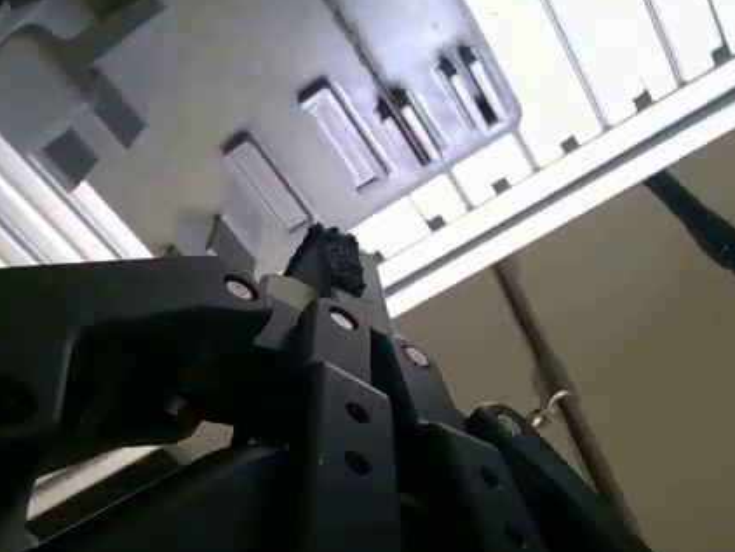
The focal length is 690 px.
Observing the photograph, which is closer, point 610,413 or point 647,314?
point 647,314

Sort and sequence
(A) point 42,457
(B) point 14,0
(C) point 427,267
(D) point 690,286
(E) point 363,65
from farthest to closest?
(D) point 690,286, (C) point 427,267, (E) point 363,65, (B) point 14,0, (A) point 42,457

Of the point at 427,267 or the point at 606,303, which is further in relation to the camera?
the point at 606,303

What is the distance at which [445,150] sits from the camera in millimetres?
354

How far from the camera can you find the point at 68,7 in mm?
311

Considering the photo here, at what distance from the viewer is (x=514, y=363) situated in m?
1.446

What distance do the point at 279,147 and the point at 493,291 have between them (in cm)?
104.2

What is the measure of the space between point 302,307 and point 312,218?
24.6cm

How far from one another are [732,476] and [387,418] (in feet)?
5.873

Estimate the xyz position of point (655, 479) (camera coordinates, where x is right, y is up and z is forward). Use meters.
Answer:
(0.660, -0.470, 1.615)

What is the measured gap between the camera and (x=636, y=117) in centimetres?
36.2

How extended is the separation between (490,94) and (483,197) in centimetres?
6.8

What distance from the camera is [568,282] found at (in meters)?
1.331

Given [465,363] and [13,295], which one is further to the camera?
[465,363]

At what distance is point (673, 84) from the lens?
35.5 cm

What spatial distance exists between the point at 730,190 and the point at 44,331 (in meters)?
1.343

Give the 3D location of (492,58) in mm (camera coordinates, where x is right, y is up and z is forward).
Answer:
(58, 103, 333)

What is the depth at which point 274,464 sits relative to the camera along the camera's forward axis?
0.084 meters

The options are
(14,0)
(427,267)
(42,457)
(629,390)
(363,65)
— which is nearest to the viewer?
(42,457)

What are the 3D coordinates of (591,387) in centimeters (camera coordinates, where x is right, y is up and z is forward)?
(46.3, -23.3, 146.1)

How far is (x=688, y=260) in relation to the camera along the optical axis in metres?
1.314

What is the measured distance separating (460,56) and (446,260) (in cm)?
11.7

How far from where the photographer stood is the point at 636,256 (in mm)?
1307
